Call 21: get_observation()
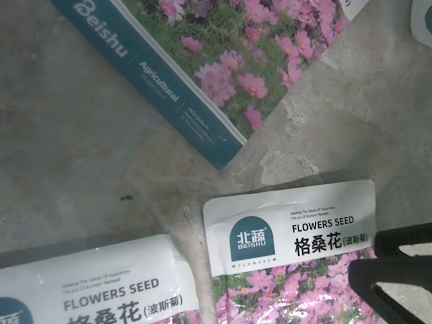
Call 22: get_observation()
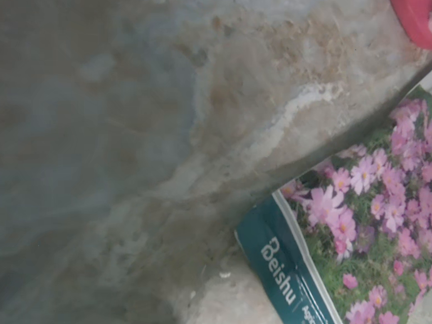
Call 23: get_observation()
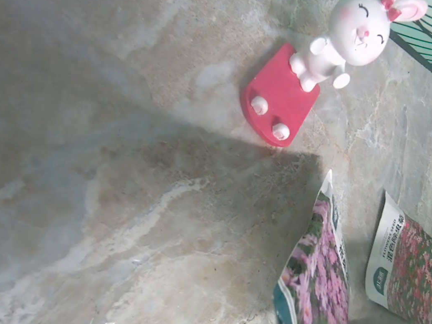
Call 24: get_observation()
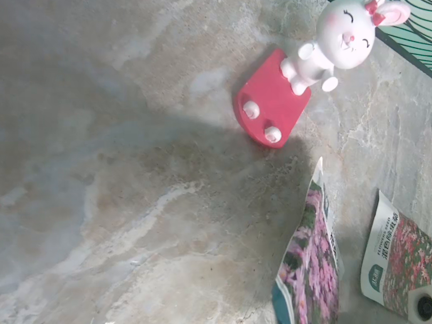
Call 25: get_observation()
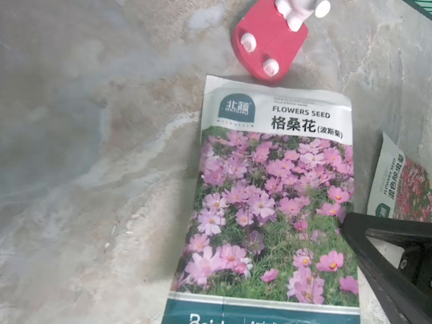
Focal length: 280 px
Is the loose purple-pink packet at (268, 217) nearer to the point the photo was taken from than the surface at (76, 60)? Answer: Yes
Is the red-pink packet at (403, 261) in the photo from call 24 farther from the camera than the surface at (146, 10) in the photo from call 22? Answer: Yes
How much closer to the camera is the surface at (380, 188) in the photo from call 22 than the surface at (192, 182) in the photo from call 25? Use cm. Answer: 8.0 centimeters
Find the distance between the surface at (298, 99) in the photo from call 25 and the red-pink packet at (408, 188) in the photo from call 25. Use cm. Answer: About 20.3 centimeters
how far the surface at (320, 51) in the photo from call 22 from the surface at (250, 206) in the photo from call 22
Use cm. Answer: About 7.1 centimeters
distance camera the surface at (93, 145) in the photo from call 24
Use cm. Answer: About 17.9 centimeters
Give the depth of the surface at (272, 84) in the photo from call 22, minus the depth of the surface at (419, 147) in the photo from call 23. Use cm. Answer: -20.4 centimeters
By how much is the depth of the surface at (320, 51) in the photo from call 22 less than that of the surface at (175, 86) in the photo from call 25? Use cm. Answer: 9.1 centimeters
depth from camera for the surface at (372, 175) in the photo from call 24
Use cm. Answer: About 28.2 centimeters
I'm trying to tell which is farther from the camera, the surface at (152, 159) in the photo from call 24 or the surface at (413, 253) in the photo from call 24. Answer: The surface at (413, 253) in the photo from call 24
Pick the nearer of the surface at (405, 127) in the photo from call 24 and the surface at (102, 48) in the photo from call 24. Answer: The surface at (102, 48) in the photo from call 24
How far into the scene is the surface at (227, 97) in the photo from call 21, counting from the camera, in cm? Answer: About 17.0 centimeters
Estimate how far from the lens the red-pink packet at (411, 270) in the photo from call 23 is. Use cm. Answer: About 27.7 centimeters
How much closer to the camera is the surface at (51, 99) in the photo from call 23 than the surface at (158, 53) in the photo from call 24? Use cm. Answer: 3.9 centimeters
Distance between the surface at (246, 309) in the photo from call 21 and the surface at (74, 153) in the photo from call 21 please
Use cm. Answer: About 12.2 centimeters
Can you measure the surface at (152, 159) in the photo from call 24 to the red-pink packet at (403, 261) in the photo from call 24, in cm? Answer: About 29.4 centimeters
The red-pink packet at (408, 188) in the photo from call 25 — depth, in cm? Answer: About 29.0 centimeters
